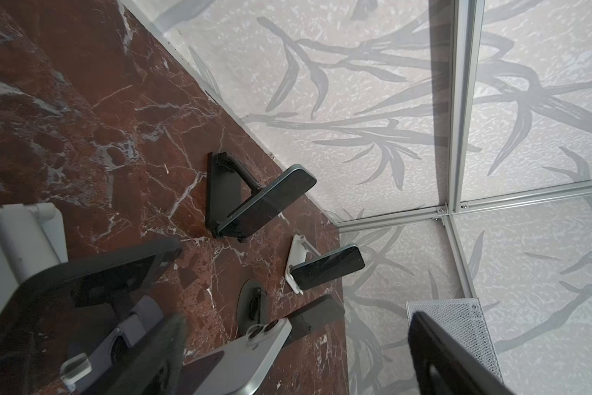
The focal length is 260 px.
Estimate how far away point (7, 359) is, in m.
0.114
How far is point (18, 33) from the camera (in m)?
0.216
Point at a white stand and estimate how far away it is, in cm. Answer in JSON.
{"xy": [302, 247], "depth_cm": 60.7}
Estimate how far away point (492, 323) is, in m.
0.696
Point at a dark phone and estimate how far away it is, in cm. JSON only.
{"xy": [342, 261], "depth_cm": 51.6}
